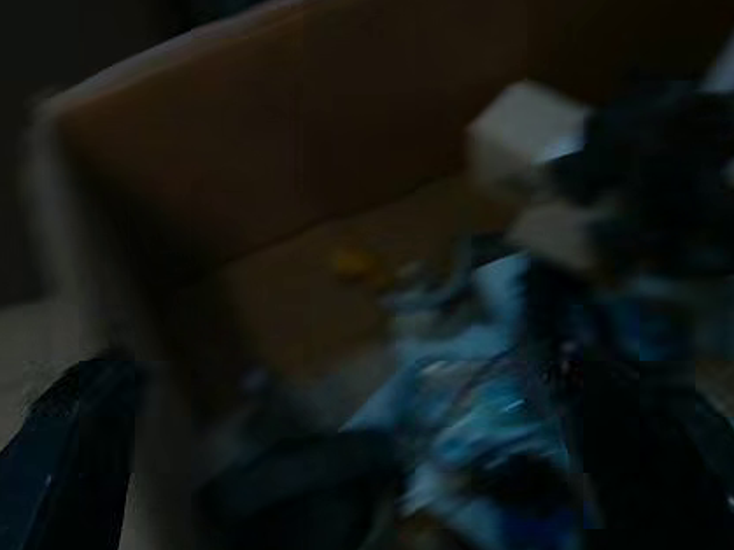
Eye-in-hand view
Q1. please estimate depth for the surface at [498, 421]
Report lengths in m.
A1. 0.414

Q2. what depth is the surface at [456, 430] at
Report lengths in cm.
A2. 41.7

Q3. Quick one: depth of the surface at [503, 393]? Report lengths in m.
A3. 0.422

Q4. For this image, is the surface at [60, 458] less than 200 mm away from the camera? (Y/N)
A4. Y

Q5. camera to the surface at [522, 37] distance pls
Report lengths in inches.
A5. 18.2

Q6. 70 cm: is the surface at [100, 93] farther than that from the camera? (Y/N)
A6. N

